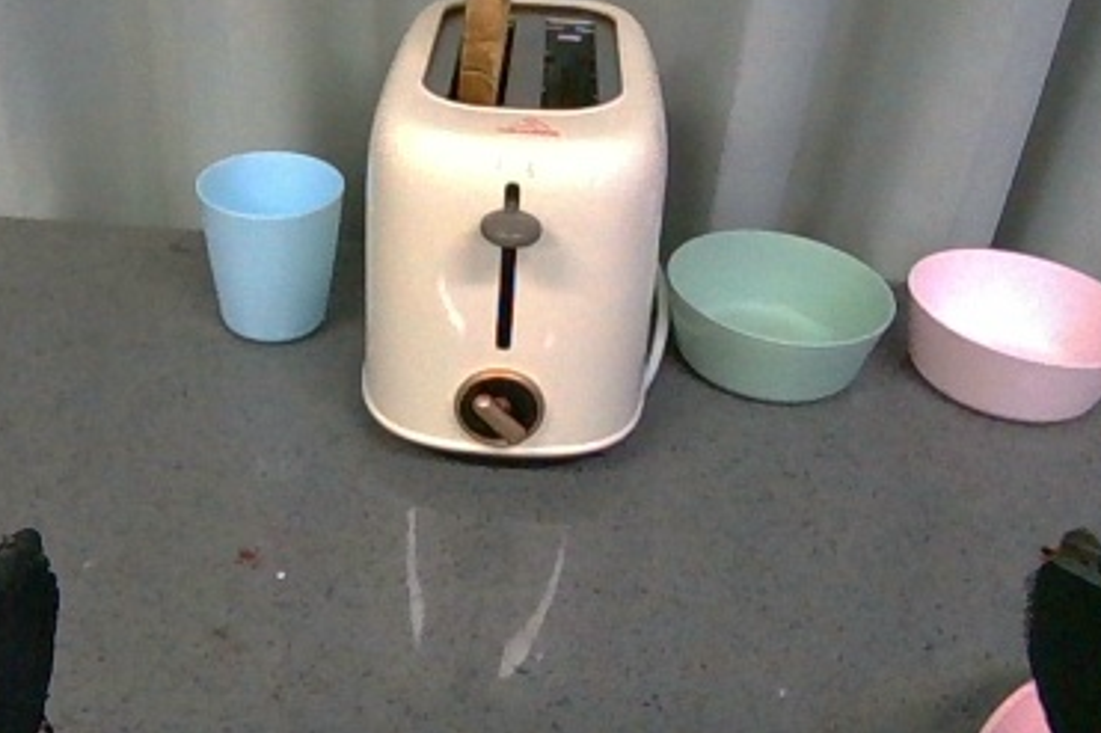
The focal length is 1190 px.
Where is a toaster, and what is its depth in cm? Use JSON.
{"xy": [514, 212], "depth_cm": 46.1}
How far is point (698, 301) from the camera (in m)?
0.68
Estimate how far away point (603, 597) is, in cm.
48.6
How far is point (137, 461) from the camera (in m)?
0.55
